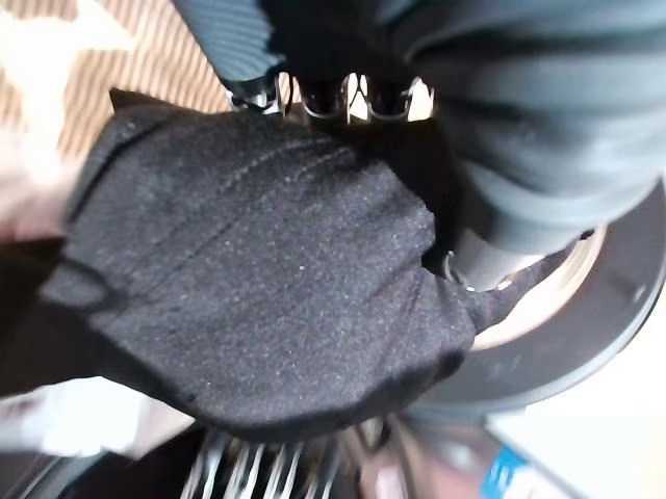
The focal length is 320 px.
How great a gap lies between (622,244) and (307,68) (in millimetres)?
355

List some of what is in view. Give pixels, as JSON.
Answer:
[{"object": "dark cloth", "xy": [260, 290]}]

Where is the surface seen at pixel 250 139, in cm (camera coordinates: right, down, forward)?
(-2.5, -3.6, 9.1)

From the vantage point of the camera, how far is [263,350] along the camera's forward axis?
0.089 meters

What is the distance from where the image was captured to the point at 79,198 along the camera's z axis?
0.284ft

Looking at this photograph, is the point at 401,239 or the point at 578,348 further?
the point at 578,348

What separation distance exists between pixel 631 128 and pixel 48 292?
5.20 inches

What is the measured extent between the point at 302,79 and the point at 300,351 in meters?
0.080

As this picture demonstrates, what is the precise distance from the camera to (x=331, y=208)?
0.283 feet

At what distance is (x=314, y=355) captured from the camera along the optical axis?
0.296 feet

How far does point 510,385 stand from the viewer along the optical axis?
297mm

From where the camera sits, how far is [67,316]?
90mm

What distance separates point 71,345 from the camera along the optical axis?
13.1 centimetres

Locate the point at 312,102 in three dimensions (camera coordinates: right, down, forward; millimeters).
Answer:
(-10, -63, 123)

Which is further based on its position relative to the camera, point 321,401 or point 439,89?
point 321,401

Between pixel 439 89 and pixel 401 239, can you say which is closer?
pixel 439 89

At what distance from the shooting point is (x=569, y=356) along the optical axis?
0.298 m

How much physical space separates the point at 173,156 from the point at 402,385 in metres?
0.100
